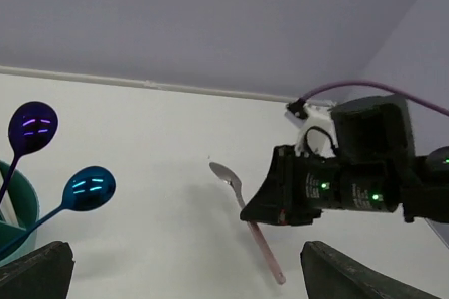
how far left-right is the blue spoon near (90,189) relative to the hand
(Unit: inches) left by 3.9 inches
Determine the axial distance between the fingertips and the blue spoon near (90,189). (Unit: inches) 6.6 inches
